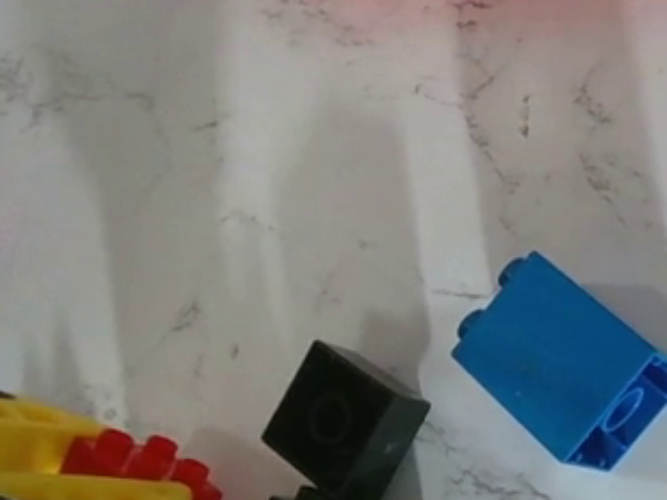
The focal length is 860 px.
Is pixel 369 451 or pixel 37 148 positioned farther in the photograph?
pixel 37 148

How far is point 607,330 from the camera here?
17.6 centimetres

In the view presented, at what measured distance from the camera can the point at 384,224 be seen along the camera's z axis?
0.260m

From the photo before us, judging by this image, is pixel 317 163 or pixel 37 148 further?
pixel 37 148

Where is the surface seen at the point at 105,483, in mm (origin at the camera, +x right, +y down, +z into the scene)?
(-55, 57, 215)

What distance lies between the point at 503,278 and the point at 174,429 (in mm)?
138

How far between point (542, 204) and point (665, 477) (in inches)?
3.16

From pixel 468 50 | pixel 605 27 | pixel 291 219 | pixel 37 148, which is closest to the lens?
pixel 605 27

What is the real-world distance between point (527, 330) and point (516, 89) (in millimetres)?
88

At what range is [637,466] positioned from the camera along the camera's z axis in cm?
19.4

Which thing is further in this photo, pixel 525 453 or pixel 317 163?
pixel 317 163

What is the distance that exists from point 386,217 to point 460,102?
41mm

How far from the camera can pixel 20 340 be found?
1.141ft

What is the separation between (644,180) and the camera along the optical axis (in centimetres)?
21.4

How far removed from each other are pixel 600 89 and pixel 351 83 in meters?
0.087

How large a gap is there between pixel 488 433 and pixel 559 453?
4.6 centimetres

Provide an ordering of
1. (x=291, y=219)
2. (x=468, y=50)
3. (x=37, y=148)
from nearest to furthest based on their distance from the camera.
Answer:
(x=468, y=50)
(x=291, y=219)
(x=37, y=148)

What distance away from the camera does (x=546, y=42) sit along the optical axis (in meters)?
0.244

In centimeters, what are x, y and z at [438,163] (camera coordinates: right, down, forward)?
(3.2, -2.6, 25.5)

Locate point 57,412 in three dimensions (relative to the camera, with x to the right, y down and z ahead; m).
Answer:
(-0.079, 0.047, 0.257)

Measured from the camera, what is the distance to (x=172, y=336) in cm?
30.0

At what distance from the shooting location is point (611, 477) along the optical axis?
197 mm

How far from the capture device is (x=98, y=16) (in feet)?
1.251
